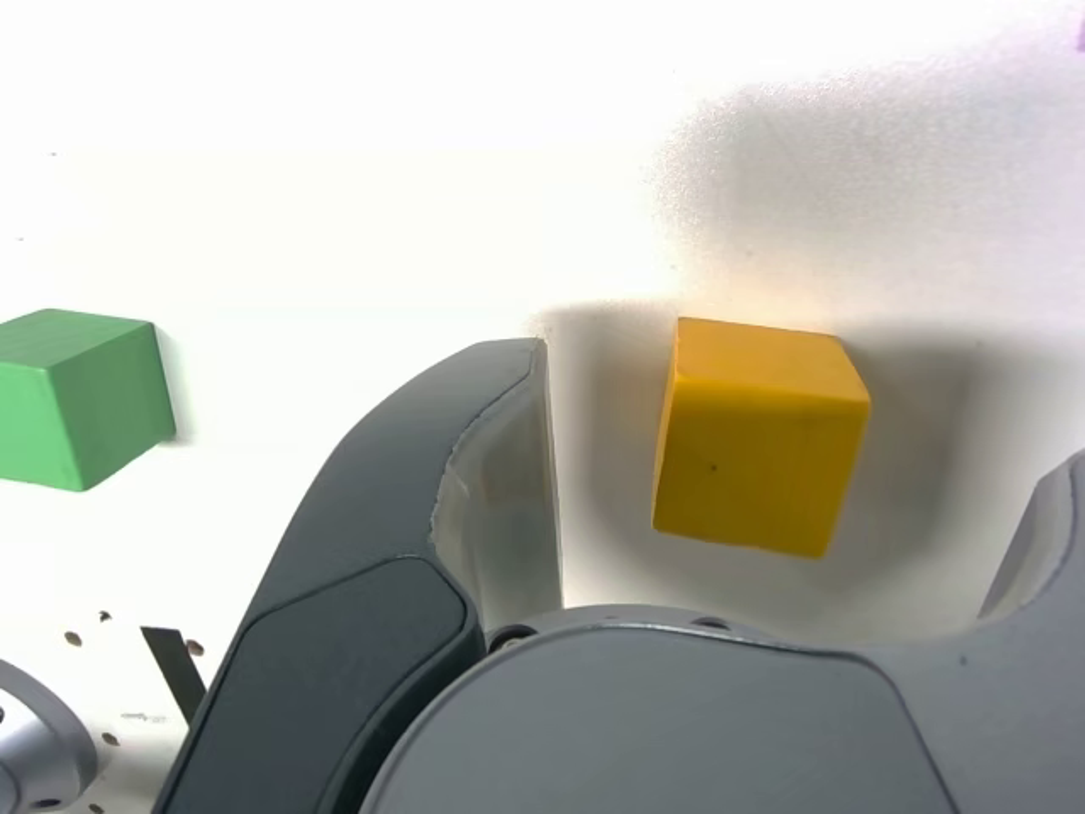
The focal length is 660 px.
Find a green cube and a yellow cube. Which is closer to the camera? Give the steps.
Green cube: at (85, 397), depth ≈ 18.7 cm
Yellow cube: at (767, 407), depth ≈ 13.7 cm
Depths: 13.7 < 18.7
Answer: yellow cube
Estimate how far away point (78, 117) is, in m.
0.18
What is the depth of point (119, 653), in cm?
28.9
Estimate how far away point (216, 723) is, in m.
0.06
